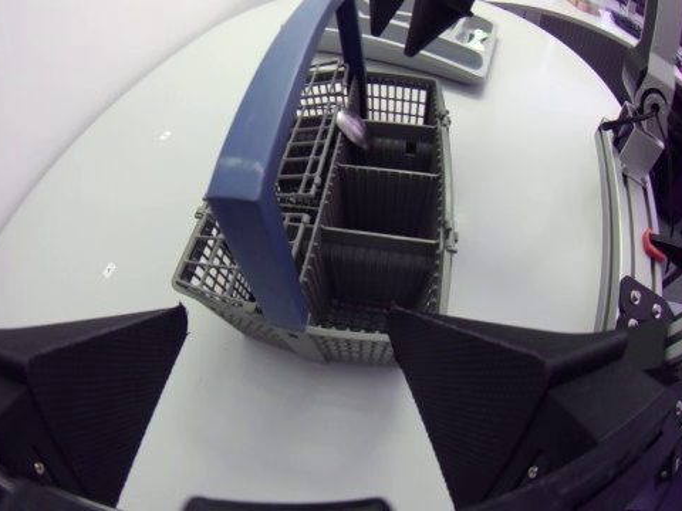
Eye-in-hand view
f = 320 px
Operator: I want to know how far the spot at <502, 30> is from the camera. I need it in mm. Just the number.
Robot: 529
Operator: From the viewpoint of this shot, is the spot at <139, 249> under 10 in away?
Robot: Nope.
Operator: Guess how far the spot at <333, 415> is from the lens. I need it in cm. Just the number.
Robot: 23.7
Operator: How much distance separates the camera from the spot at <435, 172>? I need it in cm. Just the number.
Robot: 21.9
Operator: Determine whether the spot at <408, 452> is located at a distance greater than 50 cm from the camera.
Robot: Nope.
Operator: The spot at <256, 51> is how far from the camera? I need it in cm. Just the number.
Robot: 51.9
